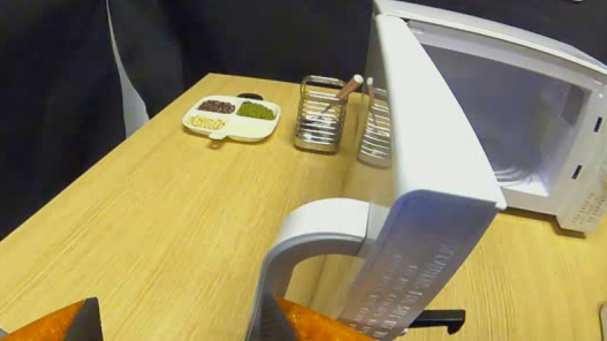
Q1. Any idea how far the surface at (86,308) is from the swung-out microwave door located at (425,188) (centimeters)?
A1. about 12.7 centimeters

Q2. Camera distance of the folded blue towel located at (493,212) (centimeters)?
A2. There isn't a folded blue towel in this view.

